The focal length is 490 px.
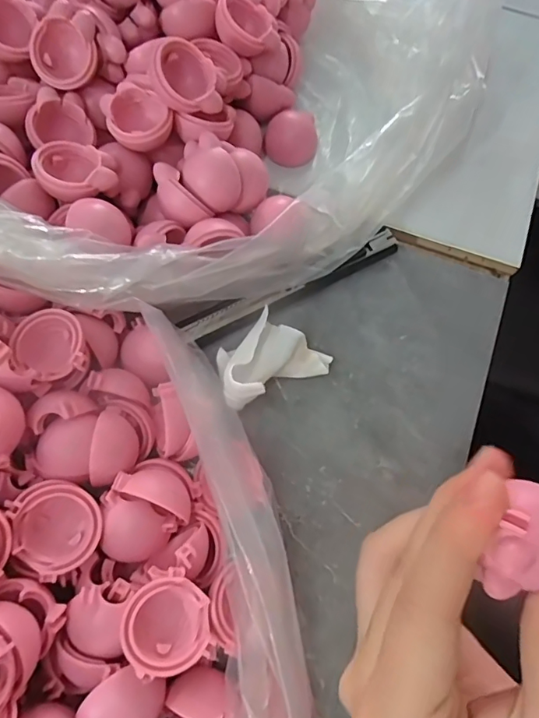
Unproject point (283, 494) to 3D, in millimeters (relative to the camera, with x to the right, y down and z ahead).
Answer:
(6, 60, 216)

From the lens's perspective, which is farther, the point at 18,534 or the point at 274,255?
the point at 274,255

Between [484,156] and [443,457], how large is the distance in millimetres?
170

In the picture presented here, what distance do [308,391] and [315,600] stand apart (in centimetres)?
9.0

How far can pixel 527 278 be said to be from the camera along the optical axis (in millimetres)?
745

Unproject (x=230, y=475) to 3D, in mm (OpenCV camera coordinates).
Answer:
(-15, 46, 194)

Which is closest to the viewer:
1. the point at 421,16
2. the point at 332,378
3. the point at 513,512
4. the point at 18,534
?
the point at 513,512

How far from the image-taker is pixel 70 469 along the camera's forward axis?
7.29 inches

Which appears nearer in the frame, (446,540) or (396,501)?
(446,540)

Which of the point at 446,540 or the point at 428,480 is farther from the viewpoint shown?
the point at 428,480

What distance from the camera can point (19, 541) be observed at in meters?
0.17

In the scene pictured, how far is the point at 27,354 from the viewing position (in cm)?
19.6

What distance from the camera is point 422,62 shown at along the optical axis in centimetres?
25.4

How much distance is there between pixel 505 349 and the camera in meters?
0.79

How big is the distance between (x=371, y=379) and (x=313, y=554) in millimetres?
83

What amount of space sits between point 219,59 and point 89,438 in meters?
0.19

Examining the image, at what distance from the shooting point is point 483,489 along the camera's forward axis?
0.13 metres

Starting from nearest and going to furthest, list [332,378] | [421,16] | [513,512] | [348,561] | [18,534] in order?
[513,512] → [18,534] → [348,561] → [332,378] → [421,16]

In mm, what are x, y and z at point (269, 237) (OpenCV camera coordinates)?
(0, -55, 220)

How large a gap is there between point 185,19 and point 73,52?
0.184 feet

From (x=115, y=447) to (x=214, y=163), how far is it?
0.13 meters

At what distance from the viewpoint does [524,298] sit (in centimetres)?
75.9

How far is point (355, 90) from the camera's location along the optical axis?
11.00 inches
